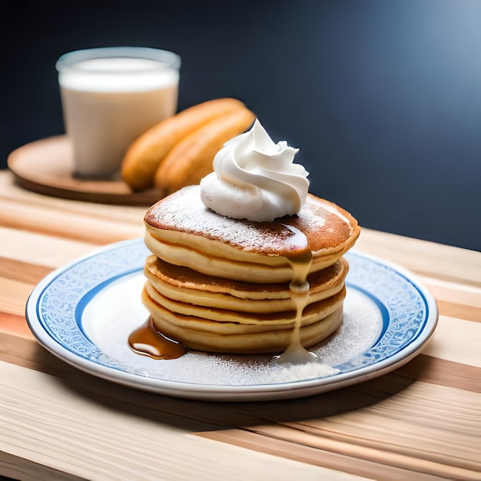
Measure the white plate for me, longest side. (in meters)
0.210 meters
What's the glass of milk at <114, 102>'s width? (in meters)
0.089 meters
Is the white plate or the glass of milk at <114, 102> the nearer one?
the white plate
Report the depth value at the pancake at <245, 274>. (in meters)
0.568 meters
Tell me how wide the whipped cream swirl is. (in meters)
0.057 meters
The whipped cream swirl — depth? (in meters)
0.593 meters
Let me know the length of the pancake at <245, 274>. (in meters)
0.103 meters
